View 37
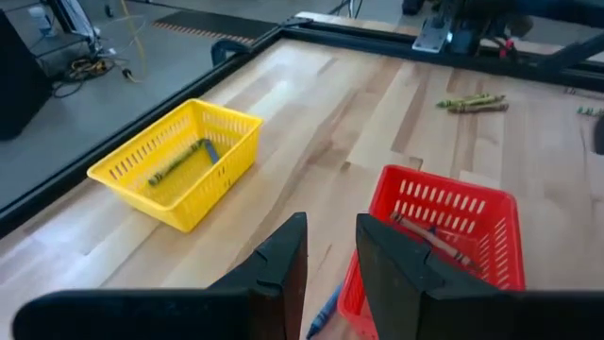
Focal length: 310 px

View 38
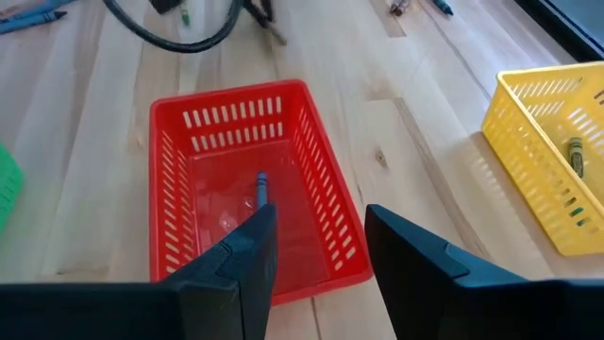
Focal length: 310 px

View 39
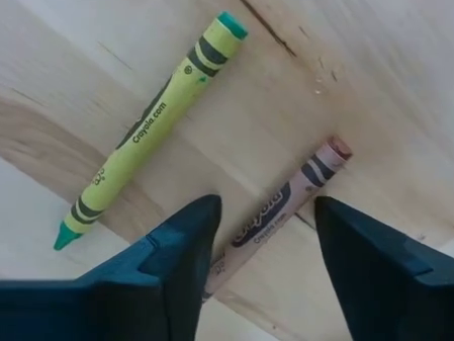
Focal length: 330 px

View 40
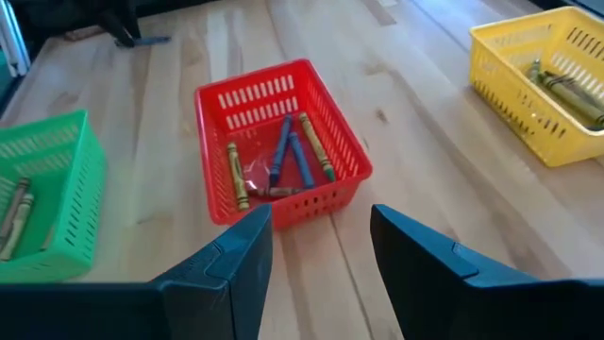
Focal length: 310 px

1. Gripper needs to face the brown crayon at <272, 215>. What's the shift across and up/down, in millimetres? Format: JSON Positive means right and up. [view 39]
{"right_mm": 1, "up_mm": -1}
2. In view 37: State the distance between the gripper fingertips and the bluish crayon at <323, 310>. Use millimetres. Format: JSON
{"result_mm": 165}
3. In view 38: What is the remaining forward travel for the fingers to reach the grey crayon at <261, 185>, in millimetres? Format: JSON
{"result_mm": 119}
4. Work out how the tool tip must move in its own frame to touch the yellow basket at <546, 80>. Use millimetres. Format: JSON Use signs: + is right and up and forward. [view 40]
{"right_mm": 236, "up_mm": 32, "forward_mm": 221}
